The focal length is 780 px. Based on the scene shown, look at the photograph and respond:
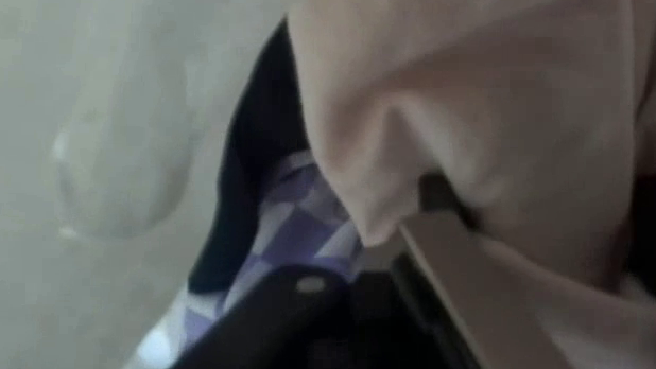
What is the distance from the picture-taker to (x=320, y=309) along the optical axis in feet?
0.365

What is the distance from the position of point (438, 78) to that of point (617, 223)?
0.043m

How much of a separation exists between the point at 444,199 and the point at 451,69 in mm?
23

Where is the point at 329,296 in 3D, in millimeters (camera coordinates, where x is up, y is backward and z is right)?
(-16, -114, 0)

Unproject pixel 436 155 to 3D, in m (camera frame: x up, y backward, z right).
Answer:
(0.005, -0.132, 0.019)

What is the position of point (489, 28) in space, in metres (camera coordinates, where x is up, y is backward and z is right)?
(0.025, -0.121, 0.026)

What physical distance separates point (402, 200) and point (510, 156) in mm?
23

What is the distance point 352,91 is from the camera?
0.428 feet

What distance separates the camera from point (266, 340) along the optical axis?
10.5 cm

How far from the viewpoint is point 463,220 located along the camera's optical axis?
0.433 feet

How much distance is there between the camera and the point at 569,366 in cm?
9.0

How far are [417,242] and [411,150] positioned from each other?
0.020 meters

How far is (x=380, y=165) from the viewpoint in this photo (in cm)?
13.7

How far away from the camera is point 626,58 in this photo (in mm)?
122

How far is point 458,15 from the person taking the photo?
0.397 feet

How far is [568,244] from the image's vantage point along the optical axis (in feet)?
0.445

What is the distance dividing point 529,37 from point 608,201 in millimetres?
34
